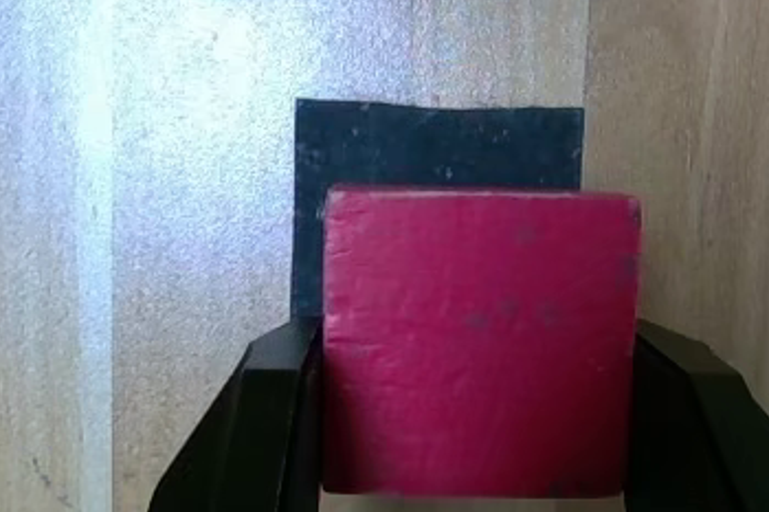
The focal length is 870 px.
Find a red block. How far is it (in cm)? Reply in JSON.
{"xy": [480, 306], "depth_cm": 10.9}
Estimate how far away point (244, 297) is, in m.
0.153
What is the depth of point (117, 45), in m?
0.148
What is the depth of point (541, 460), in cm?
11.1
